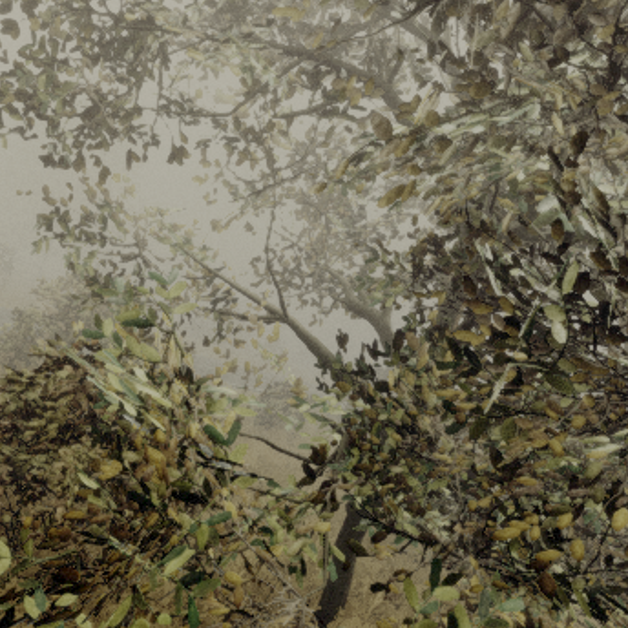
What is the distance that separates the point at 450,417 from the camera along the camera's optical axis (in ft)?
16.1

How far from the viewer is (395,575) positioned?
4250 millimetres

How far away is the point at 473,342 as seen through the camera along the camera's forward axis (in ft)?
10.5

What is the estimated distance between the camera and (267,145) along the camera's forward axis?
293 inches

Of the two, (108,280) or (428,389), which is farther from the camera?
(108,280)

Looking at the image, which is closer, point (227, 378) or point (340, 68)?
point (340, 68)

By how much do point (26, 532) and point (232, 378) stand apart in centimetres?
2679

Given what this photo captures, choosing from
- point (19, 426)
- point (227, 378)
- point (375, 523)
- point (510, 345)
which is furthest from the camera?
point (227, 378)

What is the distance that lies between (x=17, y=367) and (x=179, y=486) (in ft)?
45.5

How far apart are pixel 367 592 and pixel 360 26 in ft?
25.0

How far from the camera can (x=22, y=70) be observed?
19.2ft

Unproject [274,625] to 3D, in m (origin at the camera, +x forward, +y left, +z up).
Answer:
(6.68, 0.48, -3.66)

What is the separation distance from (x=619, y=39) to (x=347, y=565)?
13.7 feet

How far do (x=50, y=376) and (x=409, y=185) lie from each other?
454 centimetres

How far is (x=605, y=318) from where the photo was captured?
3.21m

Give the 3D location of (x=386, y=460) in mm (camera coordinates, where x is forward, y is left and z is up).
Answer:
(4372, -497, -1088)

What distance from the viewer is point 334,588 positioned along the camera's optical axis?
301 inches

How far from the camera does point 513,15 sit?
3.48 m

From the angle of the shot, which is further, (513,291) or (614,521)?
(513,291)

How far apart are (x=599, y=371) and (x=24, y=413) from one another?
5723mm

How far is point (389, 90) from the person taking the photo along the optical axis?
22.0 feet

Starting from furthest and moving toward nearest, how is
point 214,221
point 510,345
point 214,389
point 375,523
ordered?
point 214,221 → point 375,523 → point 214,389 → point 510,345
